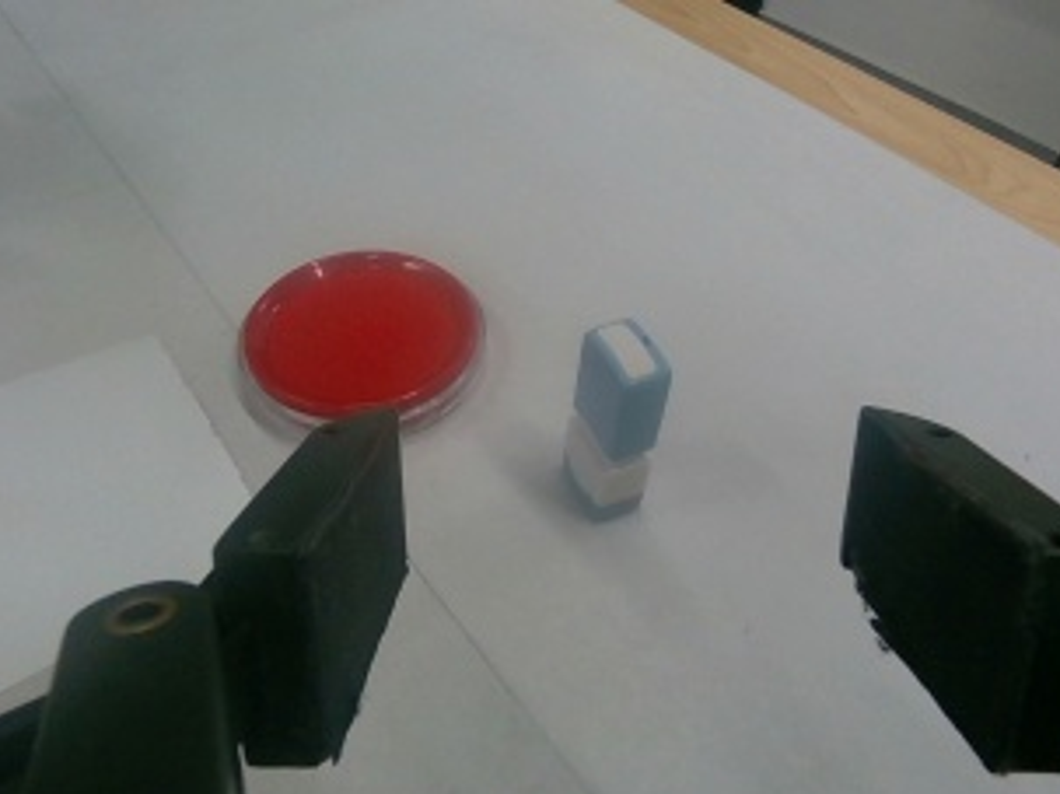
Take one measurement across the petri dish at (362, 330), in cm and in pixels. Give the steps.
Physical size ≈ 7.8 cm
Edge pixels: (239, 339), (481, 339)
Size in the image = 481 − 239 = 242 px
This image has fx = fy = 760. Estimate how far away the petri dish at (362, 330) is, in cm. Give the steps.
Distance = focal length × physical size / size in the image = 760 × 7.8 / 242 = 24.5 cm
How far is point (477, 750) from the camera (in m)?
0.182
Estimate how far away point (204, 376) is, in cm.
25.2
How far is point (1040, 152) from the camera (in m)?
1.473
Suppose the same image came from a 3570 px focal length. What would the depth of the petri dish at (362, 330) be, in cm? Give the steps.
Distance = focal length × physical size / size in the image = 3570 × 7.8 / 242 = 115.1 cm
